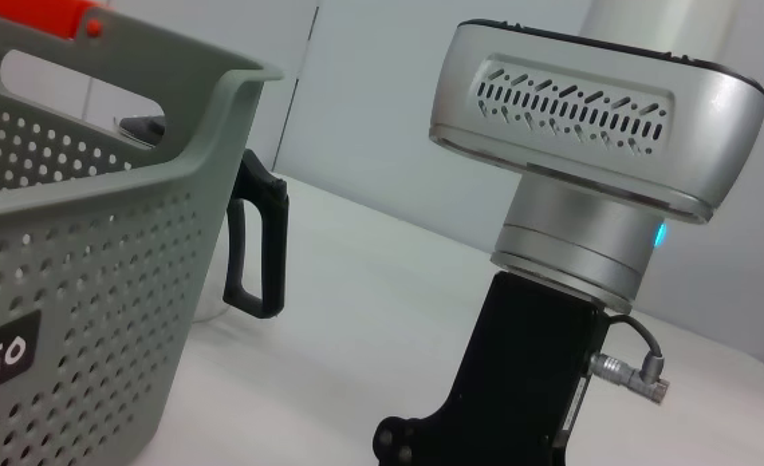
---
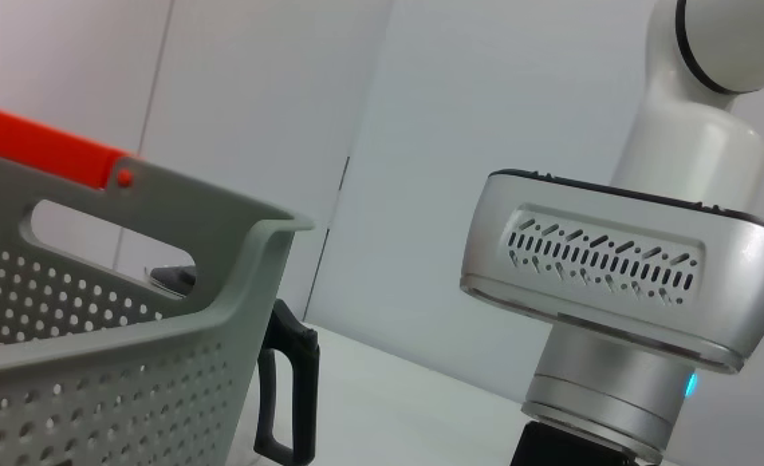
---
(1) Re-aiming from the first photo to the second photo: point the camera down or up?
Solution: up
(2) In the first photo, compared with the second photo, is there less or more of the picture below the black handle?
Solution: more
